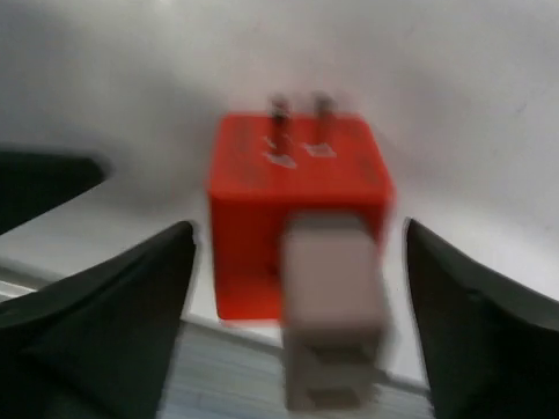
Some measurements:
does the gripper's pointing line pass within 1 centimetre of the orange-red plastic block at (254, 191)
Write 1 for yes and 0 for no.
0

